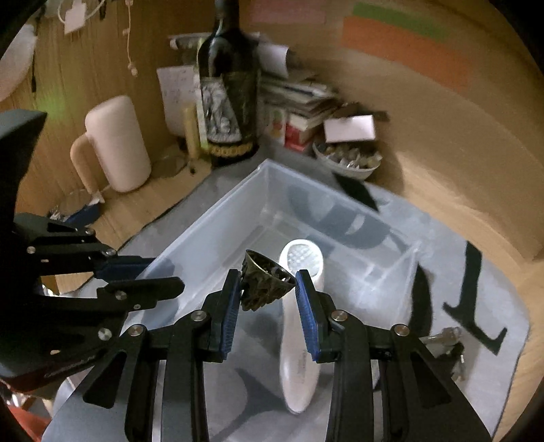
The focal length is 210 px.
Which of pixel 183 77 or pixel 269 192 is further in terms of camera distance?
pixel 183 77

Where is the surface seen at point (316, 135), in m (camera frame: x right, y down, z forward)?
(0.076, -0.137, 0.293)

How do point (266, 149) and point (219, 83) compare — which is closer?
point (219, 83)

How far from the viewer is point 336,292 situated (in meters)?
0.194

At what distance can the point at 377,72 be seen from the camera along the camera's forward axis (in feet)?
0.732

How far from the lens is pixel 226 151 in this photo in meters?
0.264

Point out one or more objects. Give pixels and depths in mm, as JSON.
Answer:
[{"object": "pale pink jug", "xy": [116, 143], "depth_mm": 229}, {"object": "dark bronze patterned cup", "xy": [265, 282], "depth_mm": 109}]

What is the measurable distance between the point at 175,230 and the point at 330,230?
17.8 centimetres

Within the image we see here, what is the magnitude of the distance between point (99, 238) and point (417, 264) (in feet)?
1.444

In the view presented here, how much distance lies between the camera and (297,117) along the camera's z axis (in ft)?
0.849

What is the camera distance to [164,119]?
33.9 cm

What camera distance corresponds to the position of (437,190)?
0.269 m

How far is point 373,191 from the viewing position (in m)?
0.273

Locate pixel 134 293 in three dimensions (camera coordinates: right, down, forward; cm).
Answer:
(-7.7, 4.0, 10.1)

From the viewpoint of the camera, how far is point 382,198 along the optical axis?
27.1 centimetres

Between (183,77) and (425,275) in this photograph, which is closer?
(425,275)

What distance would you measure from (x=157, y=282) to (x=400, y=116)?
370 millimetres

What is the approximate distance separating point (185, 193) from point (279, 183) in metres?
0.166
